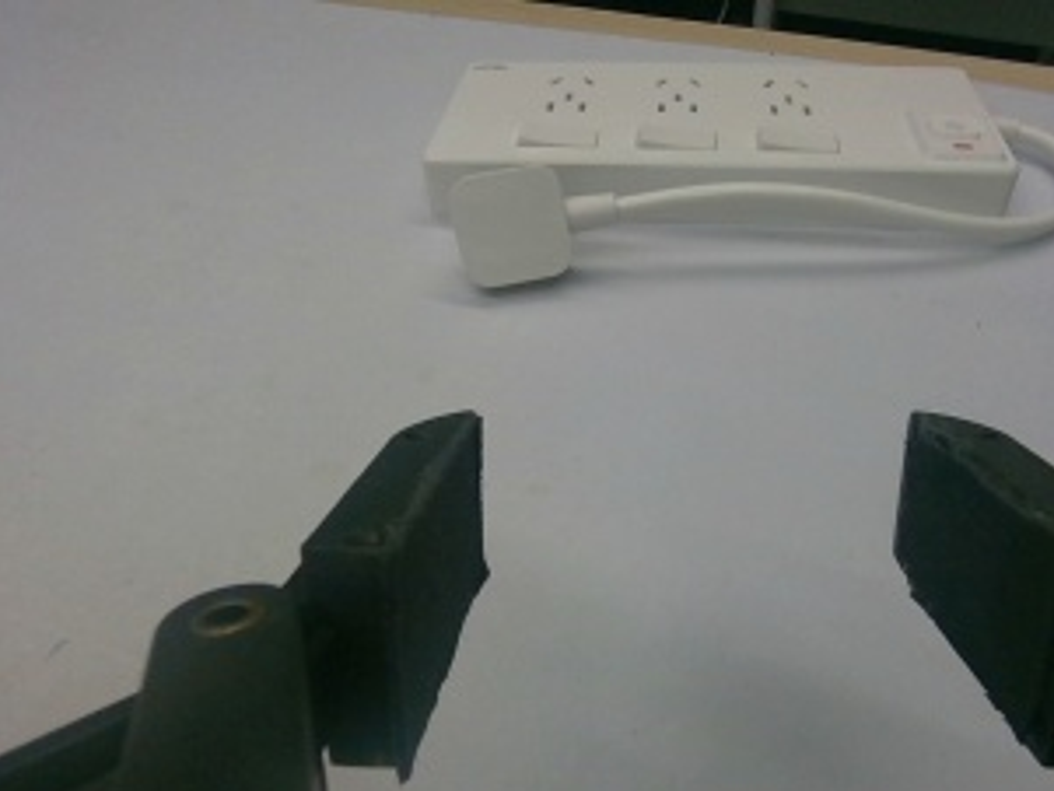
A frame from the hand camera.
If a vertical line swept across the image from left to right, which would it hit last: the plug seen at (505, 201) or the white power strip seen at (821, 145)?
the white power strip
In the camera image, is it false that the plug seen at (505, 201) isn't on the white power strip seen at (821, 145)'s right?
no
